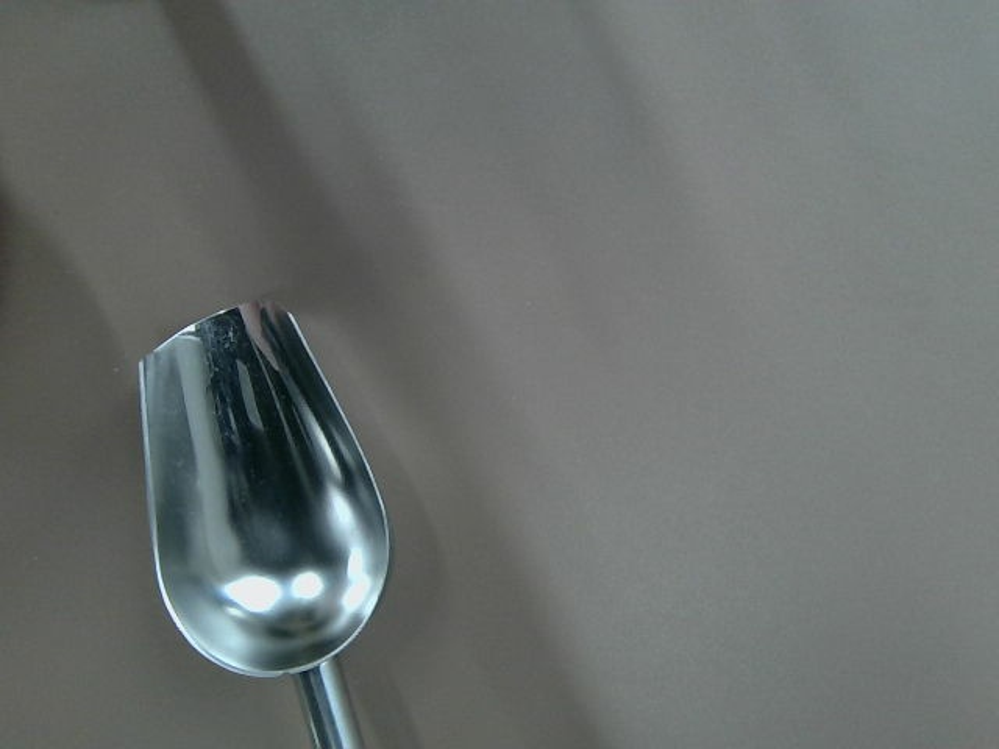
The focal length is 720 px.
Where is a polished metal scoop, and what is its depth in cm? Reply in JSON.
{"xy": [264, 500], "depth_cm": 29.0}
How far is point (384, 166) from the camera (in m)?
0.296
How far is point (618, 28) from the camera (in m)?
0.282
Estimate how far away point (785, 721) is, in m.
0.309
